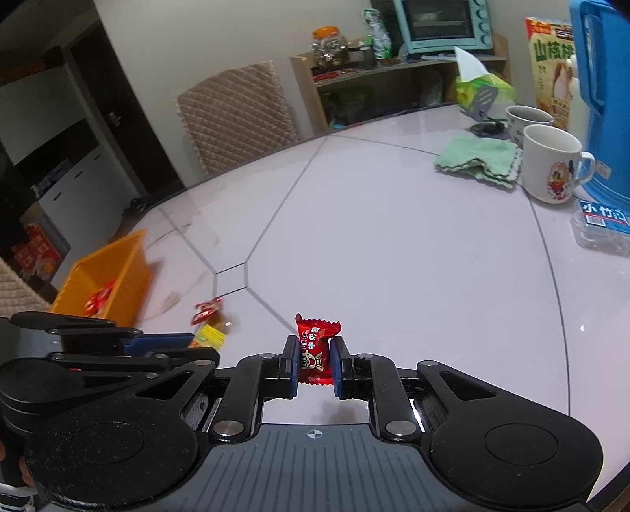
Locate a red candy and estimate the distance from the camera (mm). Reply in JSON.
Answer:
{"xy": [317, 348], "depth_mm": 139}

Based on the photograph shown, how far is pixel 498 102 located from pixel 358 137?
0.297 m

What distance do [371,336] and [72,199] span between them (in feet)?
8.749

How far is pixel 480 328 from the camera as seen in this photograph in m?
0.224

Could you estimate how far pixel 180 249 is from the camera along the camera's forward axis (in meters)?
0.452

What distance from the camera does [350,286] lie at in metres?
0.299

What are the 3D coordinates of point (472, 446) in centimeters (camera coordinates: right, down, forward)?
(3.2, 3.6, 4.6)

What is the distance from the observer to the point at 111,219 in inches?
90.05

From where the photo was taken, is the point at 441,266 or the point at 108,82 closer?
the point at 441,266

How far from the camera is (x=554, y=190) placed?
0.860ft

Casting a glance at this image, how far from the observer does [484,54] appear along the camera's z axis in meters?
0.848

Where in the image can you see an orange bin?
(106, 275)

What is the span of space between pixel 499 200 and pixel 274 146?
1.010 meters

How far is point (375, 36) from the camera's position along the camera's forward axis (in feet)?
3.046

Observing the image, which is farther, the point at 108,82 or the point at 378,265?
the point at 108,82

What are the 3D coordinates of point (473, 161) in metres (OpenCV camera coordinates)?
(0.218, -0.153, 0.344)

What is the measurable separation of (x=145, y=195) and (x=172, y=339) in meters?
3.327

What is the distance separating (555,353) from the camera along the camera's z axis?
18.1 centimetres

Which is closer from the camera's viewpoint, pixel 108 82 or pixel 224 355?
pixel 224 355
